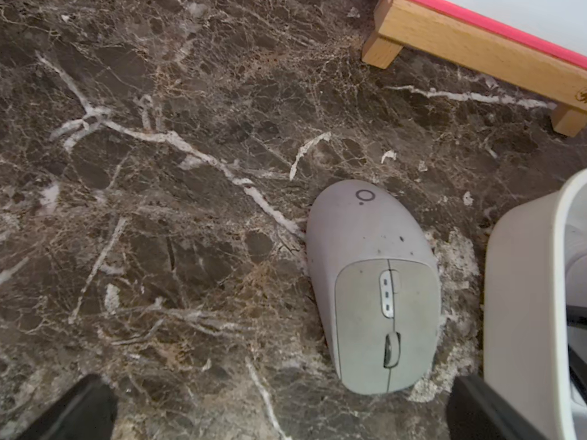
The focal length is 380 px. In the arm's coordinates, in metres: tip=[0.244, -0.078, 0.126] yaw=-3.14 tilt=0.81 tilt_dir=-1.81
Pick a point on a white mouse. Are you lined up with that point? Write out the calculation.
White mouse: pixel (370, 256)
Spot straight below the gripper: (227, 349)
Gap right in the image ≈ 0.065 m
Gap up in the image ≈ 0.042 m
Image right, in the arm's axes = (cos(yaw), sin(yaw)) = (cos(-3.14), sin(-3.14)) = (-1.000, -0.002)
Image up, in the arm's axes = (-sin(yaw), cos(yaw)) = (0.002, -1.000)
Move = gap right × image right + gap up × image up = 0.065 × (-1.000, -0.002) + 0.042 × (0.002, -1.000) = (-0.065, -0.042) m
Goal = tip + move = (0.244, -0.078) + (-0.065, -0.042) = (0.179, -0.120) m
Distance to move = √((-0.065)² + (-0.042)²) = 0.077 m
Lined up (within 0.02 m)? 0.077 ≥ 0.02, so no
